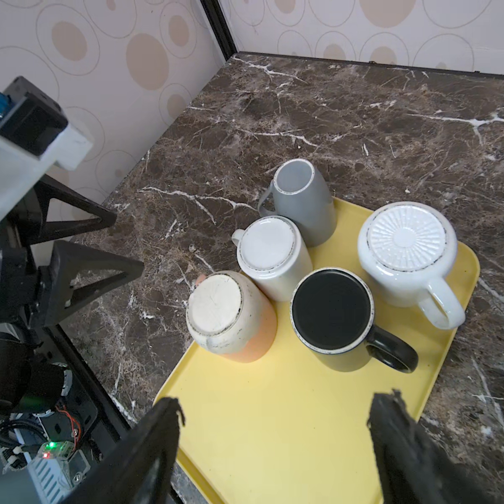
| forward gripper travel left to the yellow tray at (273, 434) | 135 mm |
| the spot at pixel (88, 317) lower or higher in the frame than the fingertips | higher |
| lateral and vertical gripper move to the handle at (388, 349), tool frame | right: 103 mm; down: 99 mm |
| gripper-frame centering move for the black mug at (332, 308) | right: 57 mm; down: 80 mm |
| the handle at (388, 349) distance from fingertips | 188 mm |
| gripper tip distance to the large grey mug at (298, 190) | 275 mm |
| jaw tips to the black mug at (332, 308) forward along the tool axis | 152 mm |
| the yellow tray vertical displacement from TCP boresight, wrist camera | down: 232 mm |
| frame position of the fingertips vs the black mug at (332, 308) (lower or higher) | lower |
